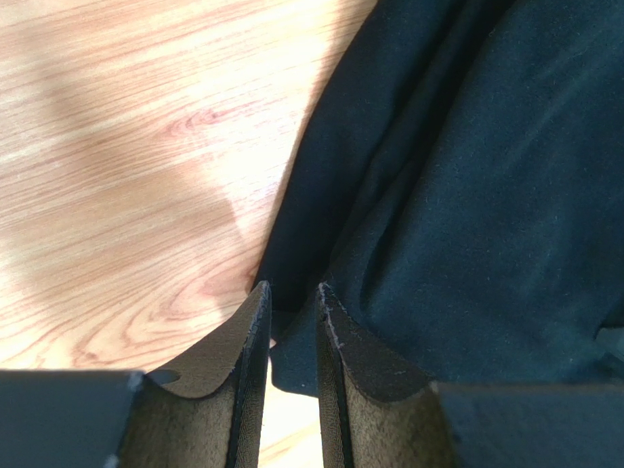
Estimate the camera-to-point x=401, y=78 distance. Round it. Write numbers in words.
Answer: Seventeen centimetres
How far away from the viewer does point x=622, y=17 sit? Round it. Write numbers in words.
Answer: Nineteen centimetres
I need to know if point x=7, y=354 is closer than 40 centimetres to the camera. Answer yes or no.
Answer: Yes
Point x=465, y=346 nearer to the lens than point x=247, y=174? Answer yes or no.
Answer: No
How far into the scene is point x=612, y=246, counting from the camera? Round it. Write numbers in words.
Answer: Twenty-five centimetres
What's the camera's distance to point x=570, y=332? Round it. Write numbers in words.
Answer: Twenty-five centimetres
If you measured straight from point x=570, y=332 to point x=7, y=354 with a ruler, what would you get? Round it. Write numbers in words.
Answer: Twenty-seven centimetres
